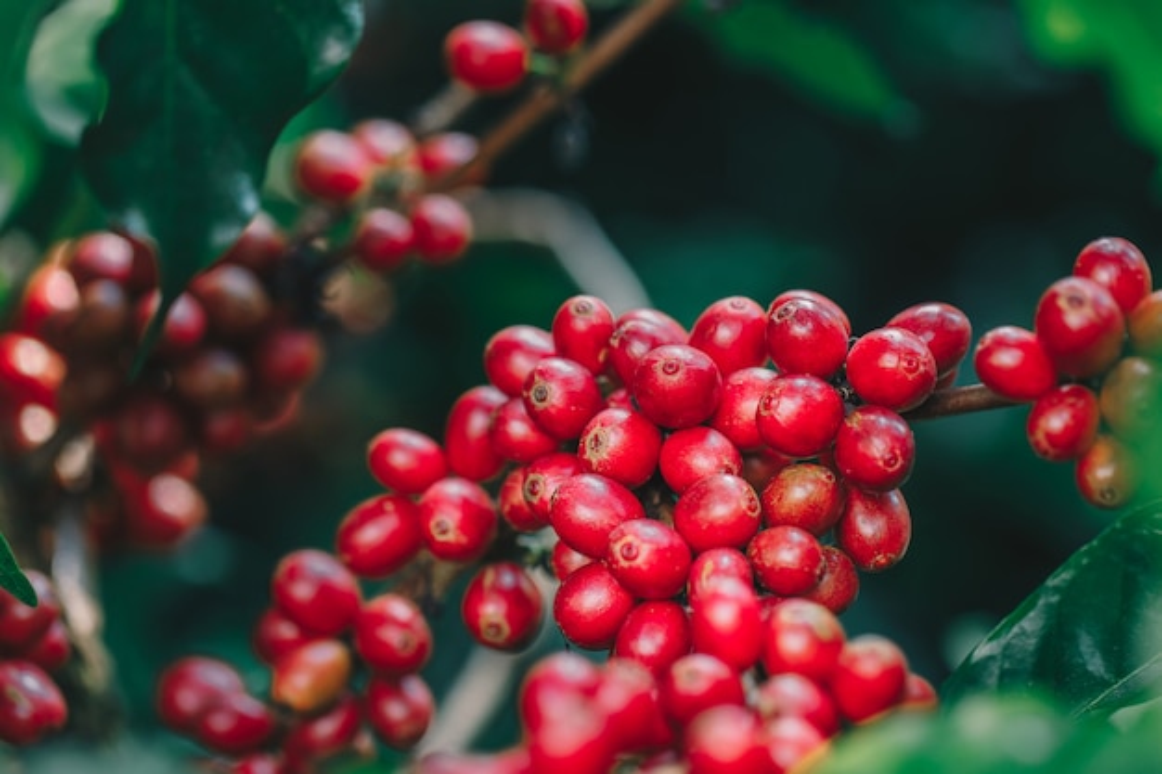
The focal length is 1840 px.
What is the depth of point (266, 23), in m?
0.31
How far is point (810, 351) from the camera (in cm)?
28.1
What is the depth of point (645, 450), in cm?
28.5
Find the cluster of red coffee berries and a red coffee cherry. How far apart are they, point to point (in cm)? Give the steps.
Cluster of red coffee berries: pixel (1088, 368), depth: about 28.3 cm
Red coffee cherry: pixel (1079, 327), depth: about 27.7 cm
Difference in the image plane: about 0.7 cm
Depth difference = 28.3 - 27.7 = 0.6 cm
Total distance = sqrt(difference in the image plane^2 + depth difference^2) = sqrt(0.7^2 + 0.6^2) = 0.9 cm
